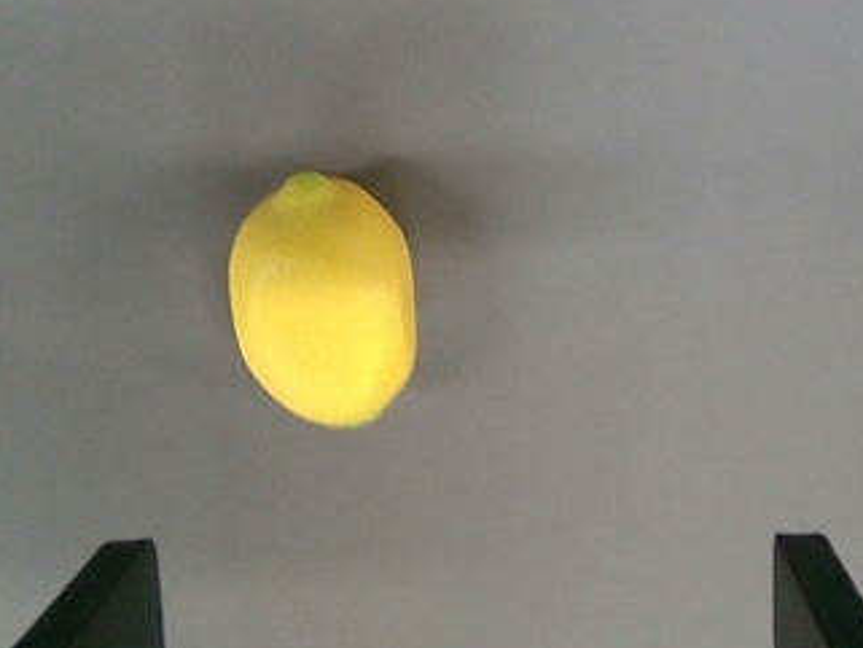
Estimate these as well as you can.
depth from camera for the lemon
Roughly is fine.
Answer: roughly 33 cm
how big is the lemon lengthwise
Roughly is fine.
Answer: roughly 8 cm
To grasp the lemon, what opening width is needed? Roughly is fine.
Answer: roughly 6 cm
